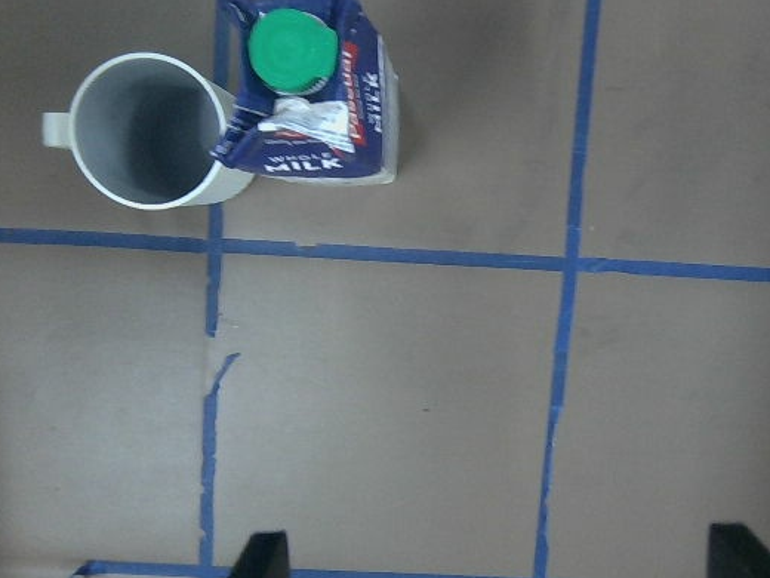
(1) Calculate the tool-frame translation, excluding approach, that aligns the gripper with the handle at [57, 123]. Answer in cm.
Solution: You'd move 22.5 centimeters to the left and 12.6 centimeters up.
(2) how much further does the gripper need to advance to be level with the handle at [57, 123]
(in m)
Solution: About 0.232 meters.
